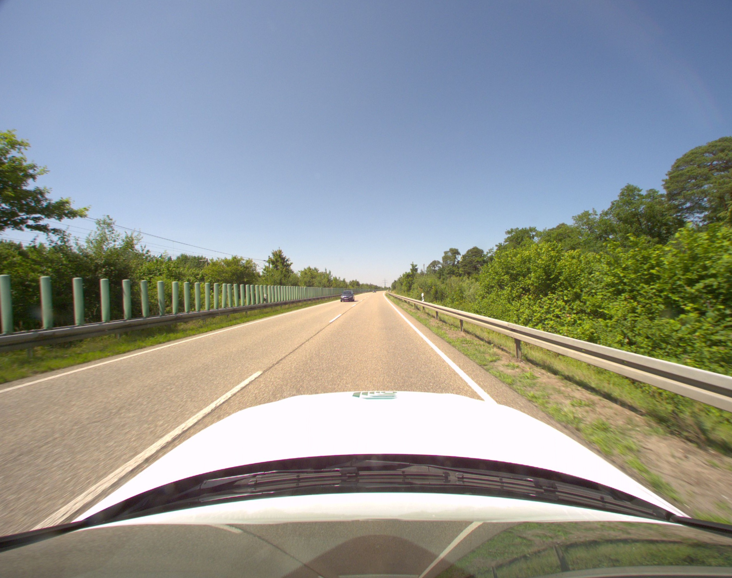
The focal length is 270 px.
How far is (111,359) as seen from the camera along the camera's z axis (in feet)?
21.0

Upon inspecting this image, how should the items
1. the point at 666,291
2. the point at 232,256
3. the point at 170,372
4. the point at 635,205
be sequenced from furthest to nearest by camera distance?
the point at 635,205
the point at 232,256
the point at 666,291
the point at 170,372

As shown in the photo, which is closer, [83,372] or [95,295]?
[83,372]

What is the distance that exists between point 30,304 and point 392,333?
11500 mm

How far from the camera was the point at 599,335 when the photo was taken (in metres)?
6.94

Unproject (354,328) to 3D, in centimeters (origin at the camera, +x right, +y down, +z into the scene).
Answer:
(-66, 161, 1097)

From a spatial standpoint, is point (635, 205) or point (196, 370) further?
point (635, 205)

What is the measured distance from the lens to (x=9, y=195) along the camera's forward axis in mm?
7516

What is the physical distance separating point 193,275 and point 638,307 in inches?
1010

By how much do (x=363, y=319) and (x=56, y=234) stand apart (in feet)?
37.9

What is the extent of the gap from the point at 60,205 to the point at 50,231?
4.12ft

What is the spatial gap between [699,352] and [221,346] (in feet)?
33.6

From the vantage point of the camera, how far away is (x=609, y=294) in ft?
24.3

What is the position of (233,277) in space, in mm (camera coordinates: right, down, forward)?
(-11704, -866, 23218)

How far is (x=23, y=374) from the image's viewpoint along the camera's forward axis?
5.07 meters

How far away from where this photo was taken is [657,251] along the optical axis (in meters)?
6.12

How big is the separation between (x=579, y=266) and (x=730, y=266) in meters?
4.58

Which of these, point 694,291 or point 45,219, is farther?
point 45,219

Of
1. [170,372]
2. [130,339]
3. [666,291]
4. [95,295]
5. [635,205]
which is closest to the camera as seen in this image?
[170,372]

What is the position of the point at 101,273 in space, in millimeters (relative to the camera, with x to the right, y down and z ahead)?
(-11228, -557, 11408)

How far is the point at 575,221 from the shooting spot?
4148 cm

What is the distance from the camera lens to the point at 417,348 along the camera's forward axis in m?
7.06

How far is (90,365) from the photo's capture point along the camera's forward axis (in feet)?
19.3
